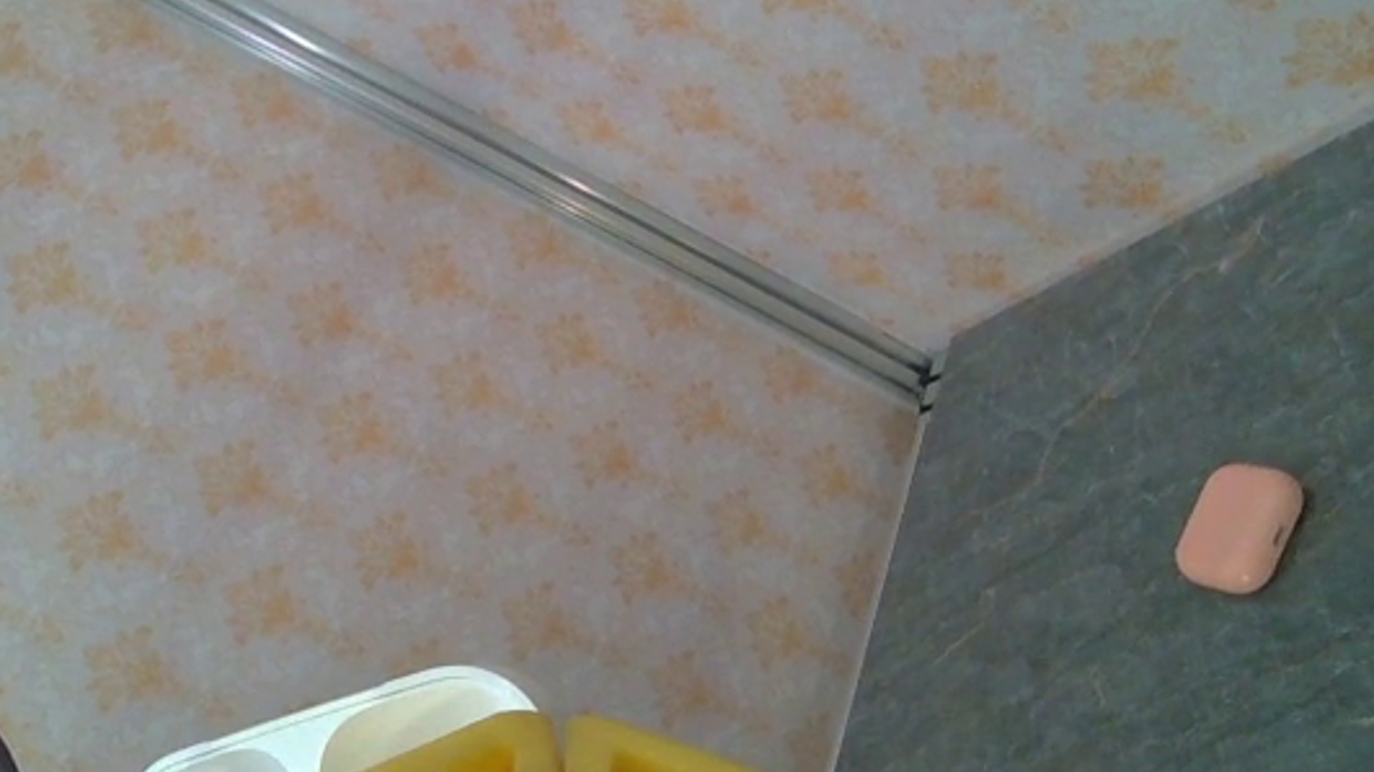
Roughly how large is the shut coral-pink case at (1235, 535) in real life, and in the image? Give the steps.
Real size ~ 6.2 cm
Edge pixels: (1212, 589), (1267, 464)
Apparent size = sqrt((1267 - 1212)**2 + (589 - 464)**2) = 137 px
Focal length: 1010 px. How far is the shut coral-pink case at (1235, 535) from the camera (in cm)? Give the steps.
Depth = focal length * real size / apparent size = 1010 * 6.2 / 137 = 45.7 cm
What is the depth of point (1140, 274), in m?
0.631
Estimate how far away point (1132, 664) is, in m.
0.495
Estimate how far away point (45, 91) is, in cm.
76.3
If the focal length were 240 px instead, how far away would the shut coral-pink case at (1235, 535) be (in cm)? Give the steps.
Depth = focal length * real size / apparent size = 240 * 6.2 / 137 = 10.9 cm
